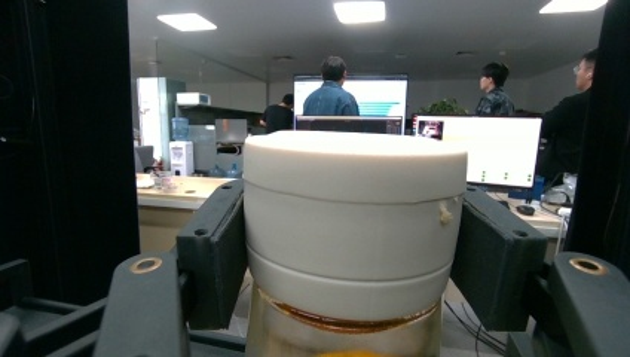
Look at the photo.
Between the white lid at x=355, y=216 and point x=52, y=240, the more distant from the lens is point x=52, y=240.
